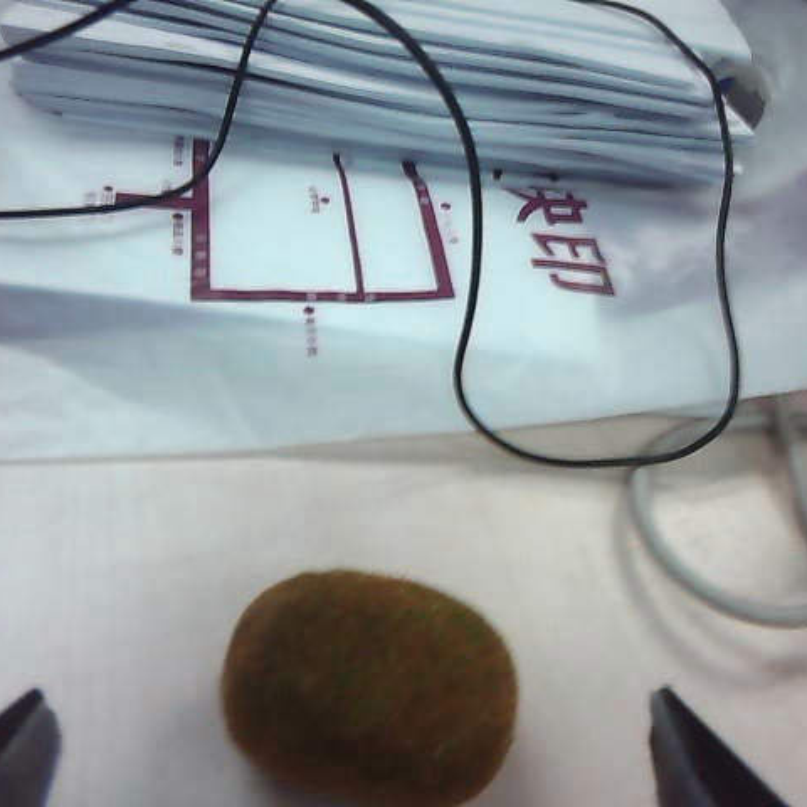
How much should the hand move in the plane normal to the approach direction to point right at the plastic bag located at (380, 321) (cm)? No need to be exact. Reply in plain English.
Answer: Shift 1cm left and 4cm down.
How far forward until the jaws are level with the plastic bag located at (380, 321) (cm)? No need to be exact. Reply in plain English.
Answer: Something like 18cm.
